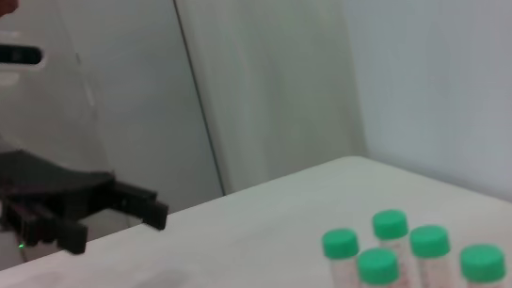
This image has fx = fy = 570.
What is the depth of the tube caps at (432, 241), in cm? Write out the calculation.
Physical span ≈ 2.0 cm
Endpoints: (411, 245), (448, 239)
Span in pixels = √((448 - 411)² + (245 - 239)²) = 37 px
Distance from the camera = focal length × physical span / span in pixels = 570 × 2.0 / 37 = 30.8 cm
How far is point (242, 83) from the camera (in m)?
1.600
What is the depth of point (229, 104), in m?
1.762
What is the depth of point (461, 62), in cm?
66.2
